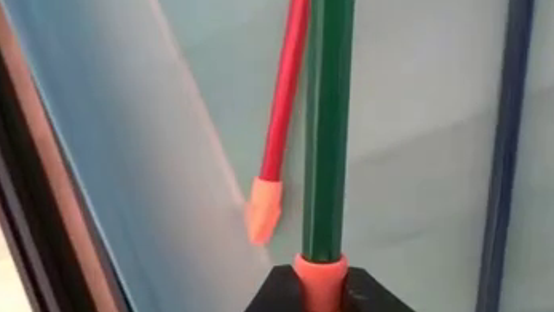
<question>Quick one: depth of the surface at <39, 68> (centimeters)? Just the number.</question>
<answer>16.0</answer>
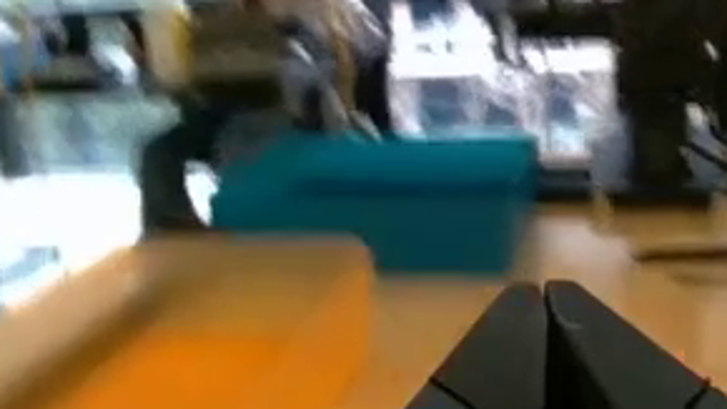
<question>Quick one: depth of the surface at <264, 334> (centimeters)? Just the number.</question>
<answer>56.5</answer>
